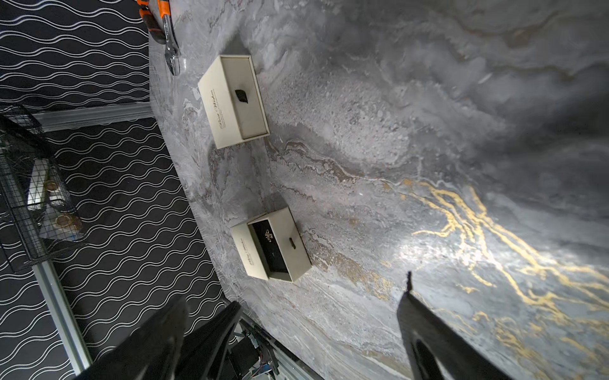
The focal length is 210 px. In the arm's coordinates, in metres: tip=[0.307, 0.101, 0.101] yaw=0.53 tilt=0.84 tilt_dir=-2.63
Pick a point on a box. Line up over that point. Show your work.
Box: pixel (229, 90)
Spot straight below the gripper: (397, 220)
Gap right in the image ≈ -0.167 m
Gap up in the image ≈ 0.075 m
Image right, in the arm's axes = (cos(yaw), sin(yaw)) = (cos(0.53), sin(0.53)) = (0.863, 0.506)
Image up, in the arm's axes = (-sin(yaw), cos(yaw)) = (-0.506, 0.863)
Move = gap right × image right + gap up × image up = -0.167 × (0.863, 0.506) + 0.075 × (-0.506, 0.863) = (-0.182, -0.020) m
Goal = tip + move = (0.307, 0.101) + (-0.182, -0.020) = (0.125, 0.081) m
Length of the move = √((-0.182)² + (-0.020)²) = 0.183 m
Lined up to begin with (within 0.02 m)? 0.183 ≥ 0.02, so no
